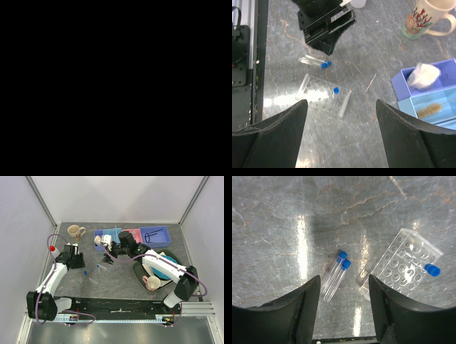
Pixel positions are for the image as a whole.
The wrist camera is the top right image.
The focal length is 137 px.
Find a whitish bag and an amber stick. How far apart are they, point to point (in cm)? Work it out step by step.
Whitish bag: pixel (422, 75), depth ≈ 37.9 cm
Amber stick: pixel (429, 111), depth ≈ 36.5 cm
Offset across the image ≈ 9.9 cm
Depth offset = 37.9 - 36.5 = 1.4 cm
Total distance = √(offset across the image² + depth offset²) = √(9.9² + 1.4²) = 10.0 cm
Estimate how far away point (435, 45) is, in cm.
47.8
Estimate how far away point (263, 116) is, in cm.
36.2
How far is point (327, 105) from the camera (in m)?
0.385
